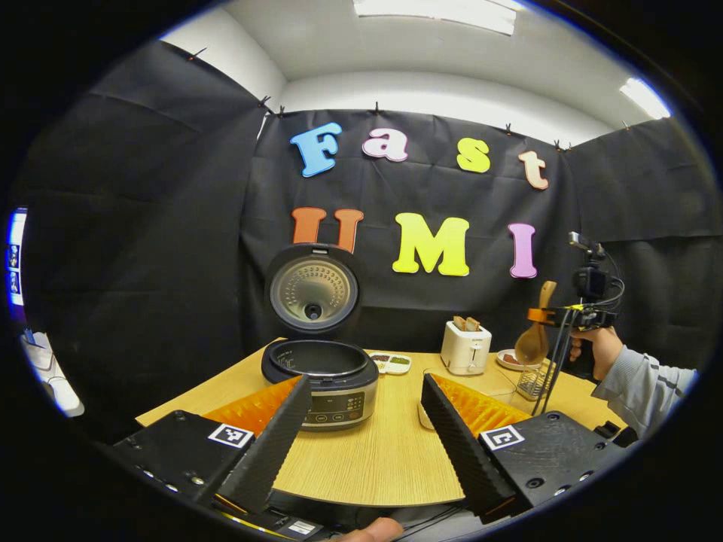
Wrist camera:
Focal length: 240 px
Measured from the camera, the lid near (312, 289) is 0.540 metres away.
From the image, the width of the lid near (312, 289) is estimated at 0.212 metres.
Measured from the camera, the rice cooker near (321, 376) is 0.368 metres away.
